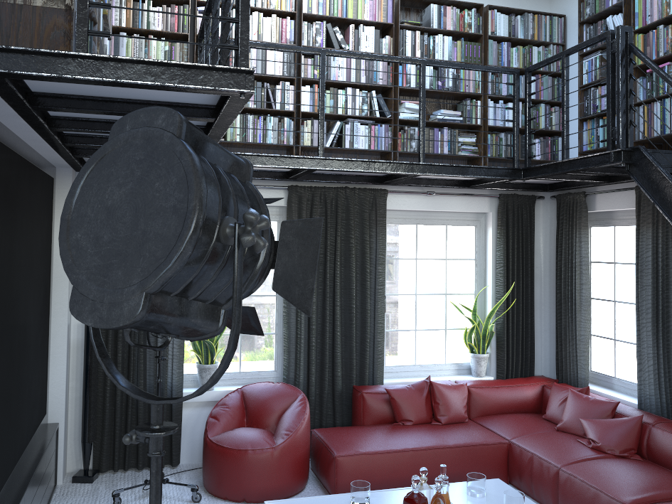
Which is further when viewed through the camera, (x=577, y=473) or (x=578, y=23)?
(x=578, y=23)

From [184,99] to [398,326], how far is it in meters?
3.81

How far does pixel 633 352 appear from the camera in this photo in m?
5.52

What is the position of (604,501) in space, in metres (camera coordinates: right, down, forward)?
(1.67, 1.55, 4.04)

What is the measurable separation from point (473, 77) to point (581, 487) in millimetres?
3554

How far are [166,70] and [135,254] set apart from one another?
146cm

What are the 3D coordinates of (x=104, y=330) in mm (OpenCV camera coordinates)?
(-1871, 637, 5111)

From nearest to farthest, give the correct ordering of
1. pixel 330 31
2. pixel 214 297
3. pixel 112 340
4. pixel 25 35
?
pixel 214 297, pixel 25 35, pixel 112 340, pixel 330 31

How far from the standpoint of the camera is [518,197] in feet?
20.2

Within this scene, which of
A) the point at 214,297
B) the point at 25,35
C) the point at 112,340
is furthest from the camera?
the point at 112,340

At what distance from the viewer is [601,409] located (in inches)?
198

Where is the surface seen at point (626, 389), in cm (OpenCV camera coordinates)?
(252, 119, 559)

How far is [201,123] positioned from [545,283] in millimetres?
4280

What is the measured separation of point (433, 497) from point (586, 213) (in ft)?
10.4

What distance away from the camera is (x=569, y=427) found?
16.8 feet

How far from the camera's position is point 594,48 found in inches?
209

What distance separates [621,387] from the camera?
5.65 meters

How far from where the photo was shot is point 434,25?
572 centimetres

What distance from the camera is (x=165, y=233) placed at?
98 cm

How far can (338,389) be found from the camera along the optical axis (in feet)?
18.5

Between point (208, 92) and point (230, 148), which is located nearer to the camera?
point (208, 92)

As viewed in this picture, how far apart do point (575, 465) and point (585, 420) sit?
591 millimetres
